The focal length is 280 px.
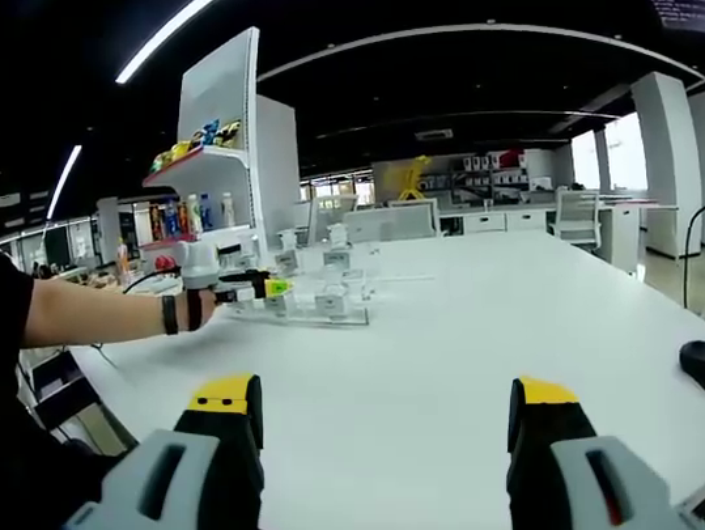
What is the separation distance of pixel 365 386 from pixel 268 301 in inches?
10.97

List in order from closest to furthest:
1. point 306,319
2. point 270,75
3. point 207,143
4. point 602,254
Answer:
point 306,319, point 207,143, point 602,254, point 270,75

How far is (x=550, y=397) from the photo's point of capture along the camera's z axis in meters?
0.072

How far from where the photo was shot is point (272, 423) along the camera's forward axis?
234mm

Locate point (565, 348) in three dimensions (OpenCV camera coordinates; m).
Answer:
(0.252, 0.107, 0.249)

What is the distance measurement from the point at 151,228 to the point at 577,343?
181.3cm

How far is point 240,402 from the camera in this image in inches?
3.40

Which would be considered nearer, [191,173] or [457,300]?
[457,300]

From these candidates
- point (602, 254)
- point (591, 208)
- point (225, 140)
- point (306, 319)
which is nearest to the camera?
point (306, 319)

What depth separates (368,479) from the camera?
0.160 metres

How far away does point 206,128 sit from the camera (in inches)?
42.14

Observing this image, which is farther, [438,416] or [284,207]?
[284,207]

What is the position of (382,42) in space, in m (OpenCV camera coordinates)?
(0.262, -2.548, 2.406)

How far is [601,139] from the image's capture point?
11.171 feet

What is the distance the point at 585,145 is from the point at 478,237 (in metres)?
5.743

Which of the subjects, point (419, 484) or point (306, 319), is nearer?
point (419, 484)

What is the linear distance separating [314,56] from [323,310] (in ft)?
10.346

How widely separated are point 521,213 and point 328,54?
8.822 feet

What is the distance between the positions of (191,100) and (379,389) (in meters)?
1.969

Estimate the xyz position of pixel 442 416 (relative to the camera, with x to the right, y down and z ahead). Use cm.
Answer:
(7.7, 13.9, 21.3)

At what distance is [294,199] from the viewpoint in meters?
3.788

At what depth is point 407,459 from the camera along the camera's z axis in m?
0.174

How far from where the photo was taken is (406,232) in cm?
131.0
